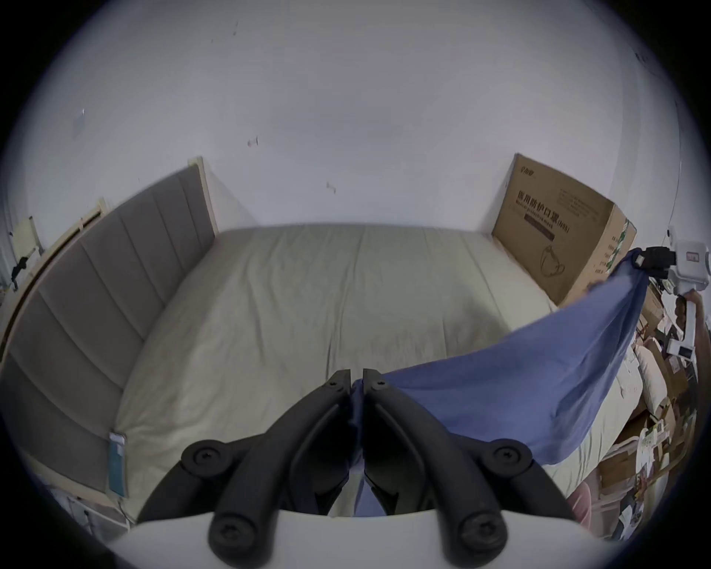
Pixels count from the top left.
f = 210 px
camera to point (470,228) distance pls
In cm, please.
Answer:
About 102.2 centimeters.
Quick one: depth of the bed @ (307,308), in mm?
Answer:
Close to 543 millimeters.
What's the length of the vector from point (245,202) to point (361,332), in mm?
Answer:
About 781 millimeters apart.
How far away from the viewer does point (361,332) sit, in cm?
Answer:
49.5 centimeters or so.
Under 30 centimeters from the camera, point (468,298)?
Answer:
No.
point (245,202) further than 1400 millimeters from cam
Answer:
No.
